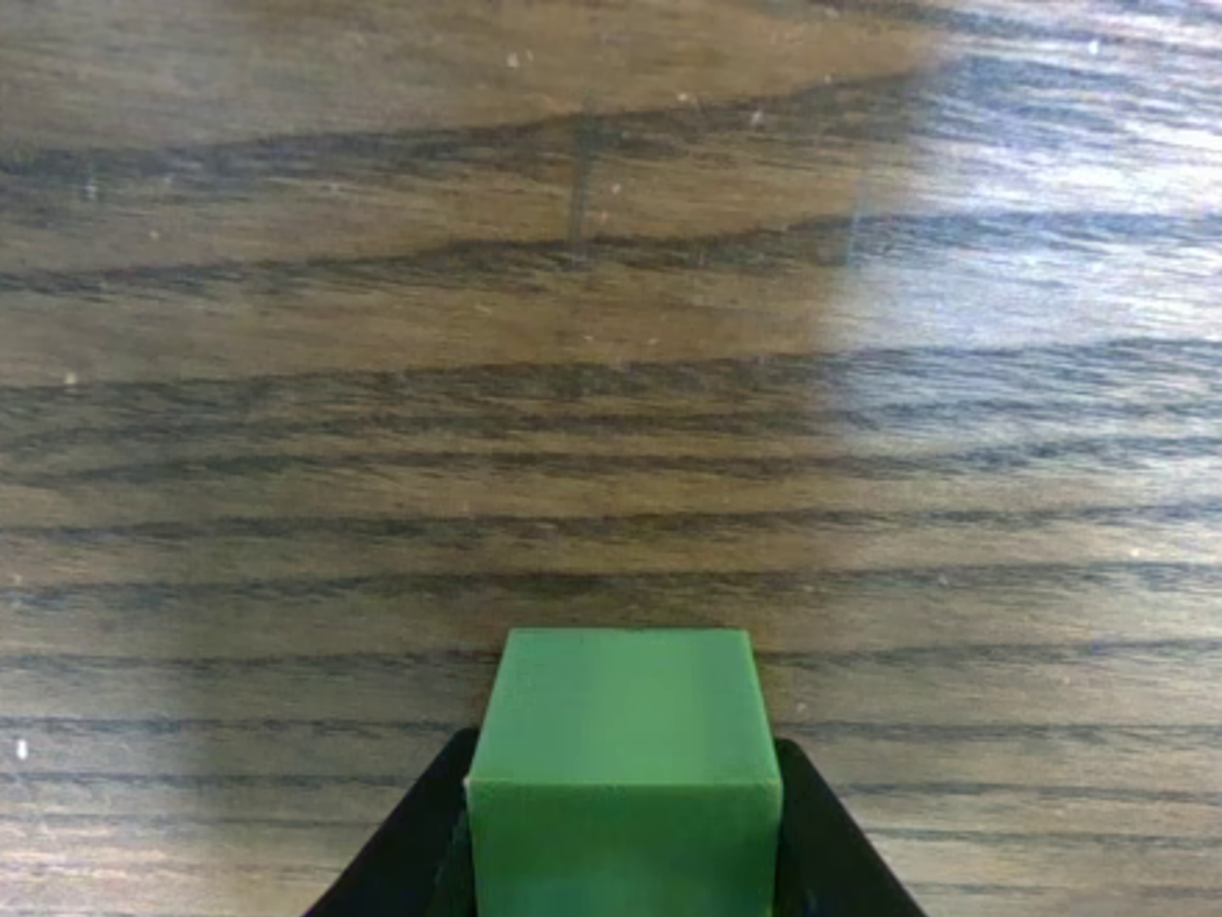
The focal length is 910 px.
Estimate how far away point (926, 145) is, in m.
0.081
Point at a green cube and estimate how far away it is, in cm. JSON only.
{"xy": [620, 768], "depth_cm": 7.6}
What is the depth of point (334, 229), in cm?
8.4
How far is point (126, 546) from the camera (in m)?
0.096
